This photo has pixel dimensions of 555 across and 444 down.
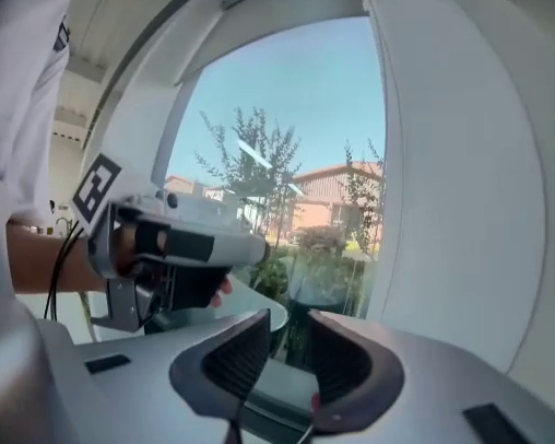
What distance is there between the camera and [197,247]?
10.9 cm

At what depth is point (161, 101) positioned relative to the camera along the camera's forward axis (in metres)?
0.52

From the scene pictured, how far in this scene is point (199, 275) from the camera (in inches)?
6.37

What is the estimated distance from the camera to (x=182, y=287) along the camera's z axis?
158 millimetres

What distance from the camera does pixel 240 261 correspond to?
129 mm

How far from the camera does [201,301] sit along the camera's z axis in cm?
16.7

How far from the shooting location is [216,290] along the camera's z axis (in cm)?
17.0

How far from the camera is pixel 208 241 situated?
0.370 ft
